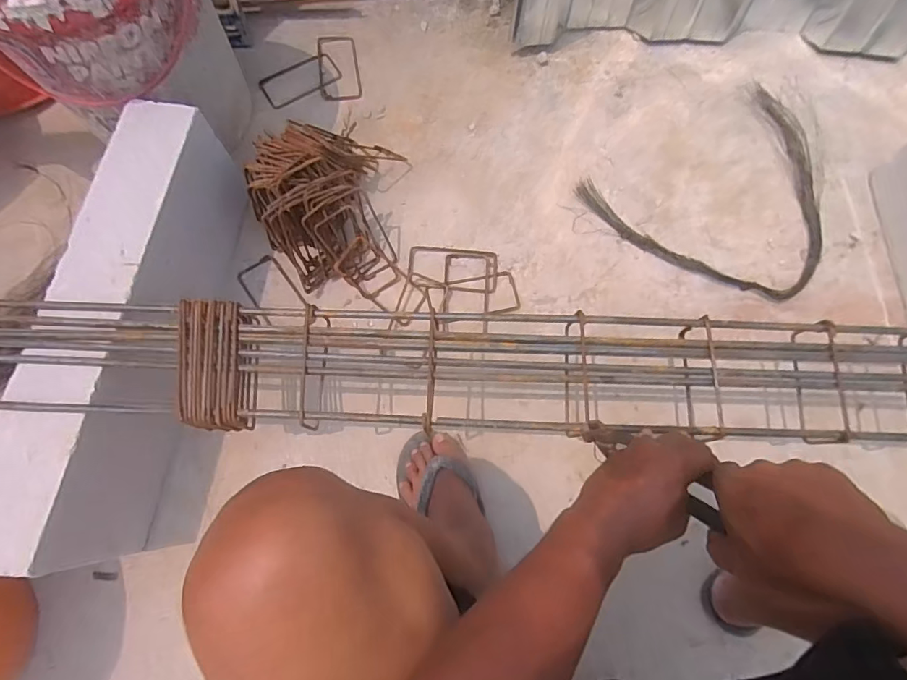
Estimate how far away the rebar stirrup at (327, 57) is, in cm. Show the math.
Edge pixels: (335, 35), (342, 101)
Real span ~ 13.2 cm
Span in pixels = sqrt((342 - 335)**2 + (101 - 35)**2) = 66 px
Focal length ~ 490 px
Distance from the camera = focal length * real span / span in pixels = 490 * 13.2 / 66 = 98.0 cm
